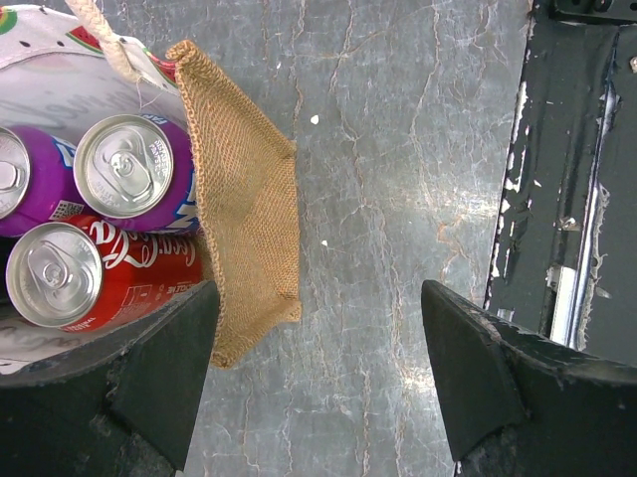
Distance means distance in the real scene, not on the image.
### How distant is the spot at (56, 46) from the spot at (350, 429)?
30.2 cm

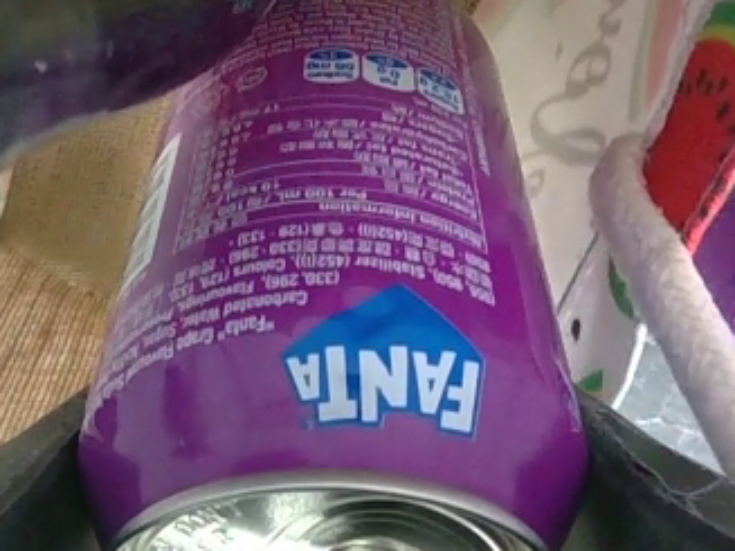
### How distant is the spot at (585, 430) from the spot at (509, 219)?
3.0 cm

